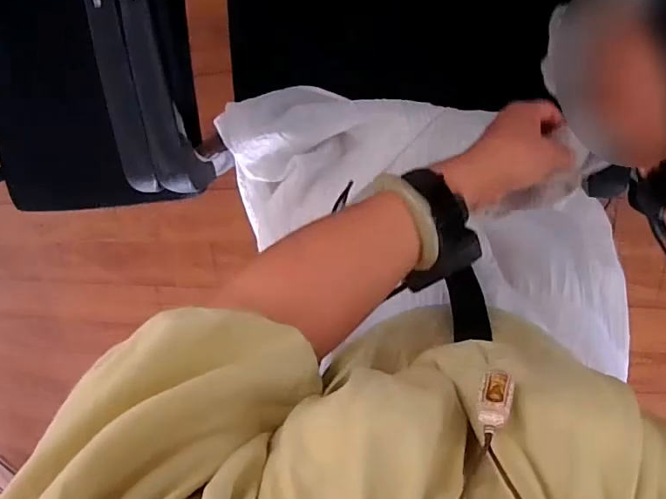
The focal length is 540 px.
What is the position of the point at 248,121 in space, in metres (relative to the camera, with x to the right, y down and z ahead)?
(-0.124, -0.185, 0.753)

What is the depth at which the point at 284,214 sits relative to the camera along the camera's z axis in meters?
0.782

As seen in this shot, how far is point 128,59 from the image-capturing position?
0.586m

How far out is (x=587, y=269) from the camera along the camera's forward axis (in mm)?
590

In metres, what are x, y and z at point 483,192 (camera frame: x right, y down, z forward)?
(0.109, -0.043, 0.382)

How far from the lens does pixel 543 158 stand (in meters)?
0.395

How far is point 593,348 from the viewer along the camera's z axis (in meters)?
0.494

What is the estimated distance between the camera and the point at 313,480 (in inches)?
7.00

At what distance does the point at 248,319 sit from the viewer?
0.872 feet

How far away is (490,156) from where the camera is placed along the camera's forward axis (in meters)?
0.382

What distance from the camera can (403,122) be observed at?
0.692 meters
